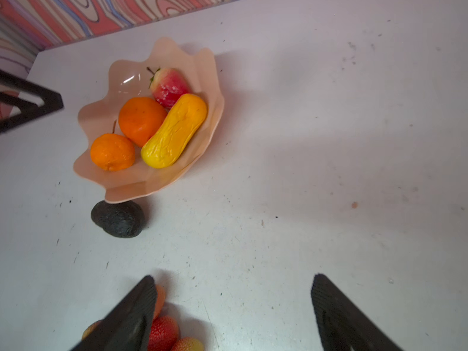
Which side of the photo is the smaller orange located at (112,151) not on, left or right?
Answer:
Right
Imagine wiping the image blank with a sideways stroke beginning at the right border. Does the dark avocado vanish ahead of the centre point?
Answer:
No
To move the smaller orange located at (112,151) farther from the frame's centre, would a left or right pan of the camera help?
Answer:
Right
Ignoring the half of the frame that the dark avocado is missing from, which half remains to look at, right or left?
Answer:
Left
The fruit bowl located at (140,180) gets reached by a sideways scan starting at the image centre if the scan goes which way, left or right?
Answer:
Left
